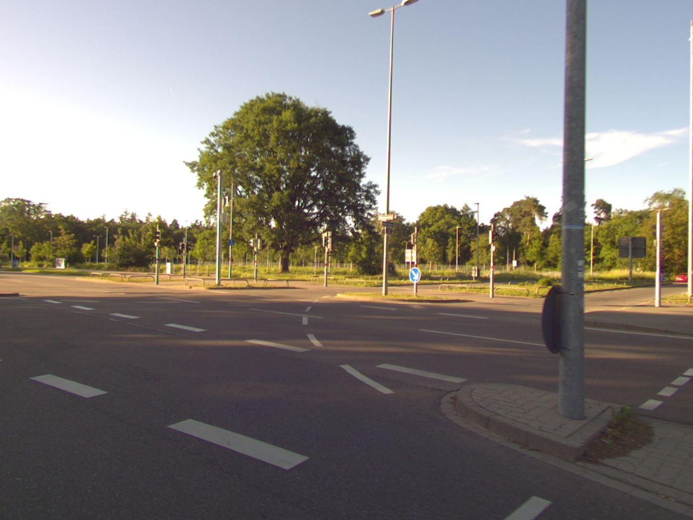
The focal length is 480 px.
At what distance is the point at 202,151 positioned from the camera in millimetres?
55194

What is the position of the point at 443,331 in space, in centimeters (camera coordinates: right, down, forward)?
(201, 145, 1020)

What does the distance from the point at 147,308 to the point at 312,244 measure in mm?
44535

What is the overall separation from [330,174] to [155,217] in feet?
74.5

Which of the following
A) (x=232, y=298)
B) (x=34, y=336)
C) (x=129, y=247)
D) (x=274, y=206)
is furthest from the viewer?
(x=129, y=247)

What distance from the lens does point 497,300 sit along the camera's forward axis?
21946mm

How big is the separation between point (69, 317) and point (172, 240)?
158 feet

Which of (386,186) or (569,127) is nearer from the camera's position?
(569,127)

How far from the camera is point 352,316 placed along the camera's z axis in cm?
1288

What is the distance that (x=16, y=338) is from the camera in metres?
8.66

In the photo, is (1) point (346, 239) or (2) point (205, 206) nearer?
(1) point (346, 239)

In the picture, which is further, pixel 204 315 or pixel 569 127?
pixel 204 315

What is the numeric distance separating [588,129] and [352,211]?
158 ft

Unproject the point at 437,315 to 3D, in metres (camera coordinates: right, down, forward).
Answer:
(2.46, 1.47, 13.24)

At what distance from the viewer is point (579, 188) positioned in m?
4.25

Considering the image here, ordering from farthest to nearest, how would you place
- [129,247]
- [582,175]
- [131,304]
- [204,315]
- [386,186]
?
[129,247]
[386,186]
[131,304]
[204,315]
[582,175]

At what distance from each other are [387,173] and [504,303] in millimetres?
7080

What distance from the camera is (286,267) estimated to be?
56.8 m

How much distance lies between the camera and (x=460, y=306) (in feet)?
57.9

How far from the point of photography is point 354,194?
52.1 m

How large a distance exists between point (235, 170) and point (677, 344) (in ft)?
169

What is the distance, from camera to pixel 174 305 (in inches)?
609

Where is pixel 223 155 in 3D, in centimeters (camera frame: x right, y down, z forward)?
(-1380, -1140, 5321)
